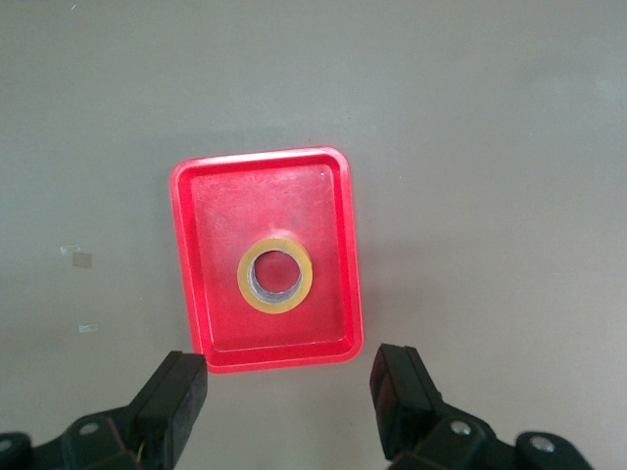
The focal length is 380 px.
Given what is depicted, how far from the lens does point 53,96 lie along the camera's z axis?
0.562 m

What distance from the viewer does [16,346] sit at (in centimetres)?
61.3

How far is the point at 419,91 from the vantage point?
0.568m

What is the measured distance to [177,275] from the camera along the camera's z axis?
602mm

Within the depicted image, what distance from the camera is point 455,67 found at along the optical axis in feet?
1.850

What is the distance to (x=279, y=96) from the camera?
0.567 m

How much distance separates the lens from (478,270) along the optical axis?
606 mm

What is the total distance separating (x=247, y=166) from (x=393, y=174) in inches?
8.77

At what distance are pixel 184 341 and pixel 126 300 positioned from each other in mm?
113

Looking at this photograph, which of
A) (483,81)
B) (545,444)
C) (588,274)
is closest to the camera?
(545,444)

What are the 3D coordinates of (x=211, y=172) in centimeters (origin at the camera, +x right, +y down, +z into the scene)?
(-15.8, -9.6, 57.3)

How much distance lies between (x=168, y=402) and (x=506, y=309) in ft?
1.923

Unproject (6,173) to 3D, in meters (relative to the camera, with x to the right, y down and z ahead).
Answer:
(-0.475, -0.096, 0.576)

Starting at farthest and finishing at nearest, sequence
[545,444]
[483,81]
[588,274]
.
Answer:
1. [588,274]
2. [483,81]
3. [545,444]

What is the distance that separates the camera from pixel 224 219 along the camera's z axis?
590 mm

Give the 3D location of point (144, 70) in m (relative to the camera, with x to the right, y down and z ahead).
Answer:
(-0.255, -0.246, 0.559)

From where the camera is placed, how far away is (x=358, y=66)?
0.562 m

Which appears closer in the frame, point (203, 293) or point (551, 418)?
point (203, 293)

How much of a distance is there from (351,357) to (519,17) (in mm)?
573

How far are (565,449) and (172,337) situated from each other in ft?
1.918

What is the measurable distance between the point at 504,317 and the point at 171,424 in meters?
0.590

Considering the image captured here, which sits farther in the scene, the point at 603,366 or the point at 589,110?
the point at 603,366

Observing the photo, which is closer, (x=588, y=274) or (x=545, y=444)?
(x=545, y=444)
